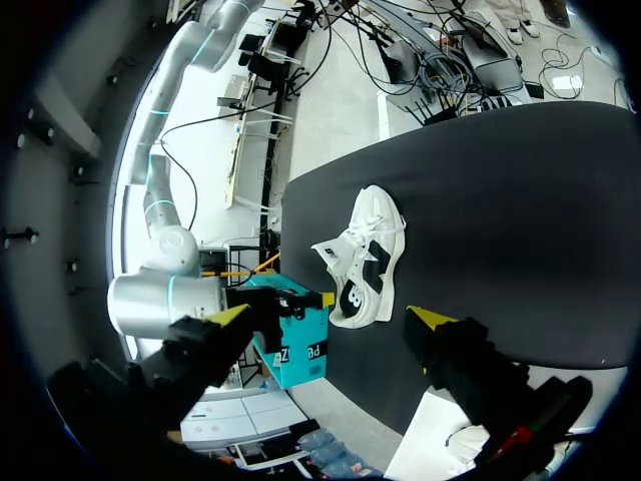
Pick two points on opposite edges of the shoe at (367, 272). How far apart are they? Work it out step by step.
True size ≈ 23.6 cm
Opposite edges: (352, 210), (380, 321)
Size in the image = sqrt((380 - 352)^2 + (321 - 210)^2) = 114 px
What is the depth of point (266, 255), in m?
3.25
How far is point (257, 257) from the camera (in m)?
3.38
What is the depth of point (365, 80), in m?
1.55
